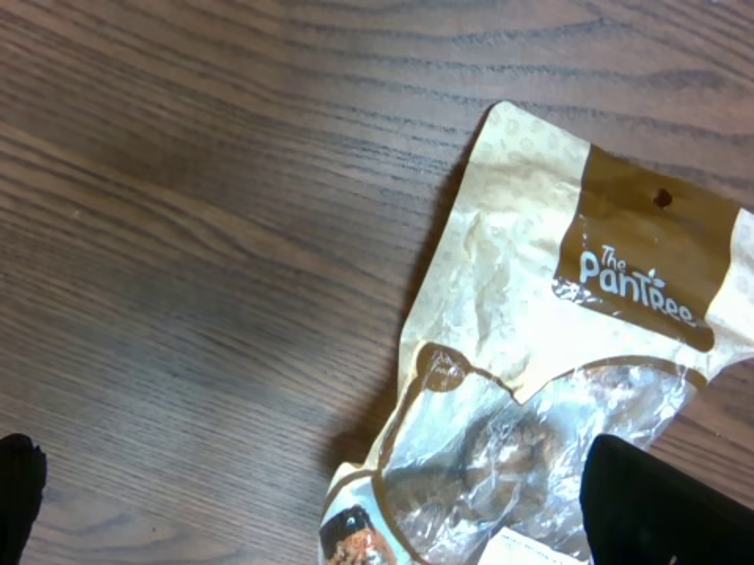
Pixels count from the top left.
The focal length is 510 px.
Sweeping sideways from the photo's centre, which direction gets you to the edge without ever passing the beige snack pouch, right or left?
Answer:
Left.
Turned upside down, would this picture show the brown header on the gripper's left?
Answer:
Yes.
